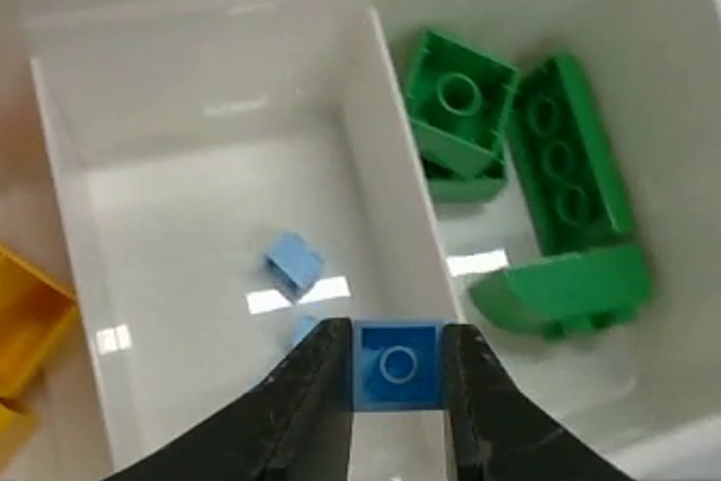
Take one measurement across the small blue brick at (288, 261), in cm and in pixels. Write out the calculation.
Physical span ≈ 1.7 cm
Opposite edges: (272, 245), (312, 284)
Span in pixels = √((312 − 272)² + (284 − 245)²) = 56 px
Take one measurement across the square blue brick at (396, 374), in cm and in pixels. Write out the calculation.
Physical span ≈ 1.4 cm
Opposite edges: (396, 408), (398, 322)
Span in pixels = √((398 − 396)² + (408 − 322)²) = 86 px
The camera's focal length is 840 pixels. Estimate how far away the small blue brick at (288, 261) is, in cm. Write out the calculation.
Distance = focal length × physical span ÷ span in pixels = 840 × 1.7 ÷ 56 = 25.5 cm
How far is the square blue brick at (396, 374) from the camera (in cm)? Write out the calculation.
Distance = focal length × physical span ÷ span in pixels = 840 × 1.4 ÷ 86 = 13.7 cm
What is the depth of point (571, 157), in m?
0.276
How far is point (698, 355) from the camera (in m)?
0.256
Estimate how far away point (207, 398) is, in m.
0.251
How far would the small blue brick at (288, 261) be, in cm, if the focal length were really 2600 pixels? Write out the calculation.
Distance = focal length × physical span ÷ span in pixels = 2600 × 1.7 ÷ 56 = 78.9 cm
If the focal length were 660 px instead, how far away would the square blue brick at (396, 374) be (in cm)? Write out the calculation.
Distance = focal length × physical span ÷ span in pixels = 660 × 1.4 ÷ 86 = 10.7 cm
